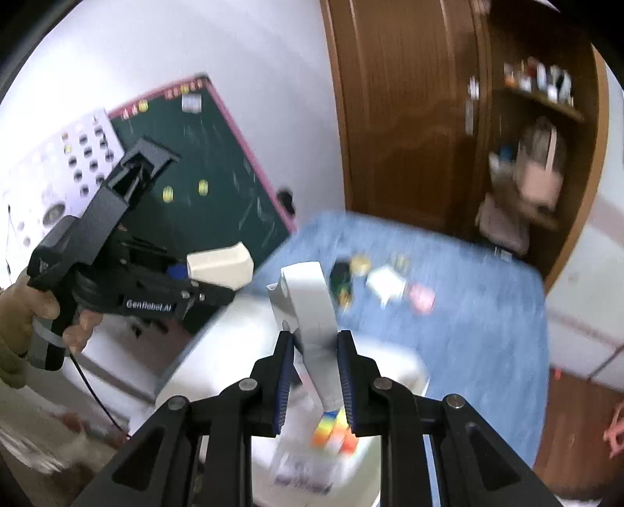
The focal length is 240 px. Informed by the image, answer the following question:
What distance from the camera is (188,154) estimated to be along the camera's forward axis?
0.519 metres

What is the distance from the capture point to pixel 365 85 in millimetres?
1020

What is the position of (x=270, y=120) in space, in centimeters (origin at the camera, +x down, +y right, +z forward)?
(-66.9, -19.5, 87.5)

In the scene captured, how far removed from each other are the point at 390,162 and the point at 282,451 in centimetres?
147.1

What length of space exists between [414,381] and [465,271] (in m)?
0.300

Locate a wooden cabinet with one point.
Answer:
[410, 116]

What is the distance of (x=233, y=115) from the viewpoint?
2.369 feet

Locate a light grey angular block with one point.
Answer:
(312,307)

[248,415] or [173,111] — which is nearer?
[248,415]

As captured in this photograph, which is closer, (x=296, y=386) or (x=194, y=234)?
(x=296, y=386)

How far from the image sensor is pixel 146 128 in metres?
0.417

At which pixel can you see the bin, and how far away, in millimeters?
(203, 358), 327 millimeters

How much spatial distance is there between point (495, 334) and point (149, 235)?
761 millimetres

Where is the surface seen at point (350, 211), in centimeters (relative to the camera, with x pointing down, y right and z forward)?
(-47.0, 25.5, 172.6)

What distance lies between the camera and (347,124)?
126.0cm

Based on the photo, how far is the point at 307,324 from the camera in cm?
10.7

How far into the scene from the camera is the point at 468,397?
0.276 meters

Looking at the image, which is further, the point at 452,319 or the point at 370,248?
the point at 370,248

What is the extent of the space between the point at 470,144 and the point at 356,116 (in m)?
0.675

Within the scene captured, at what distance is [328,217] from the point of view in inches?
26.14
